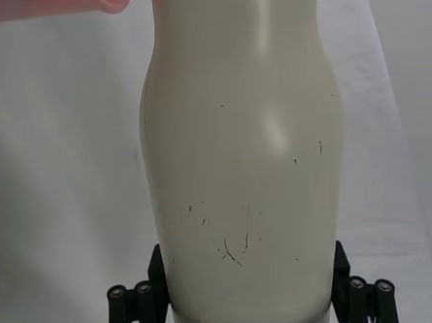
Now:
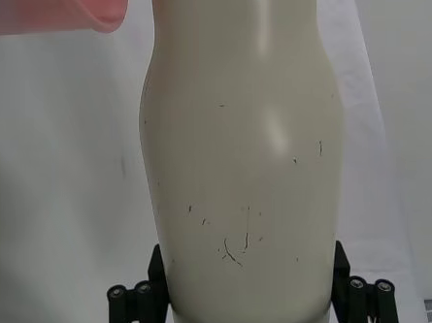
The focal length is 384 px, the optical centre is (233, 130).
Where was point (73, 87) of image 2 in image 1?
[83, 79]
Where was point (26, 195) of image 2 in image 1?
[41, 186]
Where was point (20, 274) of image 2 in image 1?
[39, 263]
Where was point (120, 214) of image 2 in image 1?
[135, 205]
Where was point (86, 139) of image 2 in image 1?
[98, 130]
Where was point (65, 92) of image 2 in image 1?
[75, 84]
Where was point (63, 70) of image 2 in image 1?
[72, 62]
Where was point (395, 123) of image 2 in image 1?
[409, 106]
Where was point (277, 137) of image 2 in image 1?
moved
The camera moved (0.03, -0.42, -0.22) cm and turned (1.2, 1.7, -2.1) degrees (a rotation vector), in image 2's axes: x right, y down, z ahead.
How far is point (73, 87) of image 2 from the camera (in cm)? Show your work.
Same point in image 1: (83, 79)
Lens distortion: small
With the camera's turn undone = (83, 79) rotated by (-1.2, -1.7, 2.1) degrees = (72, 81)
Shift in y = 81 - 87 = -6 px, too small to triangulate
Depth: about 26.9 cm
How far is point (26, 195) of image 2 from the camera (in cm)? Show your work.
Same point in image 1: (41, 186)
Lens distortion: small
With the camera's turn undone = (41, 186) rotated by (-1.2, -1.7, 2.1) degrees = (24, 188)
Shift in y = 188 - 195 = -7 px, too small to triangulate
Depth: about 20.0 cm
